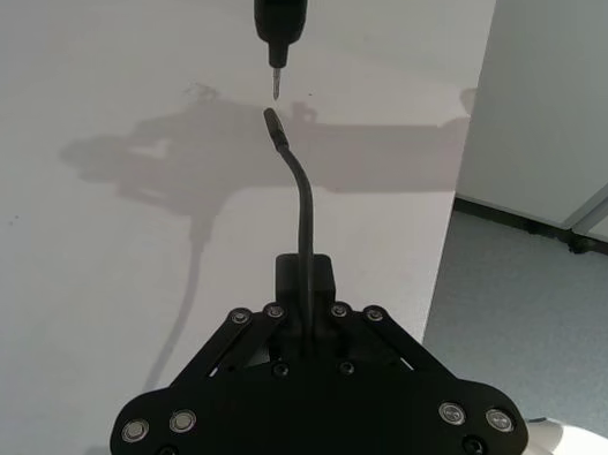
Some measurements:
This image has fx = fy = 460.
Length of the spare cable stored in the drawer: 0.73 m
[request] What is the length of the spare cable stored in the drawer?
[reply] 0.73 m
[request] Camera-wise, the floor @ column 543, row 304 or pixel column 68, row 187, which is closer?
[reply] Pixel column 68, row 187.
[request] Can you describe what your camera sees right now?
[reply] A black gripper with a bent, dark rod extending from it points toward a black tool with a thin metal tip, above a pale surface with shadows, with a grey floor and a light panel to the right.
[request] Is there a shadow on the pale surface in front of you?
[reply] Yes, a shadow falls across the pale surface.
[request] Tell me the distance between the camera and pixel column 203, row 157. I need it in inches.
[reply] Approx. 15.8 inches.
[request] Which object has the greater depth, pixel column 598, row 166 or pixel column 417, row 229?
[reply] Pixel column 598, row 166.
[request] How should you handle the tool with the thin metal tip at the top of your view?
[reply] Grip it by its thick black body and keep clear of the thin metal tip.
[request] Give me the direct distance from the floor @ column 543, row 304 to pixel column 577, row 347. I need it in inches.
[reply] Approx. 5.1 inches.
